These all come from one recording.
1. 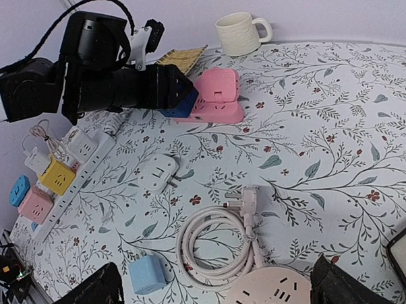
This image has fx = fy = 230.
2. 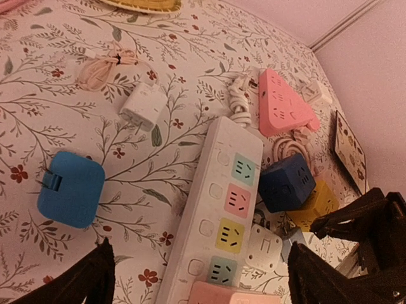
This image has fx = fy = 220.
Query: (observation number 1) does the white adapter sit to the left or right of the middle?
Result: left
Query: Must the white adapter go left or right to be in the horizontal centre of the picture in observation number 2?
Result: right
